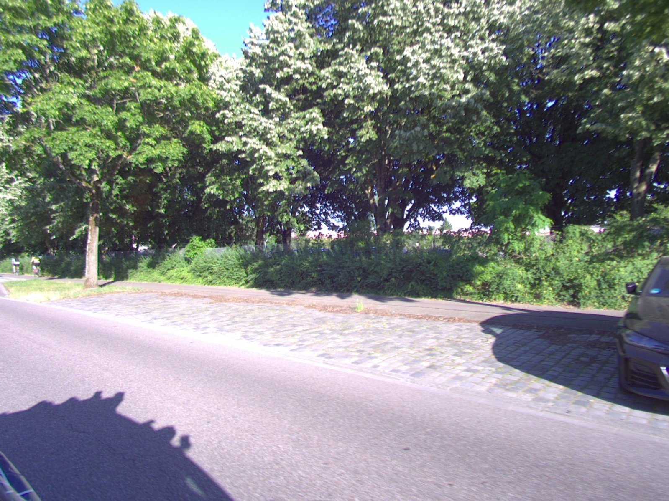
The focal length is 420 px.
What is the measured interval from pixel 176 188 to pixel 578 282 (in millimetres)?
18682

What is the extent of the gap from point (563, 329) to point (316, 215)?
1149 inches

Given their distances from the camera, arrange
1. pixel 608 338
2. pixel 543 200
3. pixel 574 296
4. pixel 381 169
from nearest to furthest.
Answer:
pixel 608 338 → pixel 574 296 → pixel 543 200 → pixel 381 169

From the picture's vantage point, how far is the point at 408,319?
10.2m

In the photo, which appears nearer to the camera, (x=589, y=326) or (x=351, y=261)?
(x=589, y=326)

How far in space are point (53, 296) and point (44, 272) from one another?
20663 millimetres

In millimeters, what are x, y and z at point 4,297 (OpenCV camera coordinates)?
(-16856, 2325, 20799)

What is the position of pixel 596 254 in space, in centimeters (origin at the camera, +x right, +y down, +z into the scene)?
(710, 11, 1154)

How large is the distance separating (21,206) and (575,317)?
112 feet

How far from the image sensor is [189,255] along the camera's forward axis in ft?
78.7

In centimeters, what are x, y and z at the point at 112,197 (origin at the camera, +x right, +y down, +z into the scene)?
(-1224, -286, 2264)

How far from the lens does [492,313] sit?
401 inches

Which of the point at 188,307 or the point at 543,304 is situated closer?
the point at 543,304

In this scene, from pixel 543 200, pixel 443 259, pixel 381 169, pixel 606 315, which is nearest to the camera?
pixel 606 315

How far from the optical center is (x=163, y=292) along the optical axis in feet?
63.6

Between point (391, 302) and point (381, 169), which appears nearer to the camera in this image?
point (391, 302)

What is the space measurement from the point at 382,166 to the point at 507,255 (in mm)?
7376

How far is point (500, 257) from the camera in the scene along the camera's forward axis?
42.0ft

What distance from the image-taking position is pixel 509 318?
948 centimetres

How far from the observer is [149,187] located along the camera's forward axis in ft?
95.4

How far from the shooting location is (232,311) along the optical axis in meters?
12.4

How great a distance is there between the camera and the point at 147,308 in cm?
1388

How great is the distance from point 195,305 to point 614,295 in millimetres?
12236
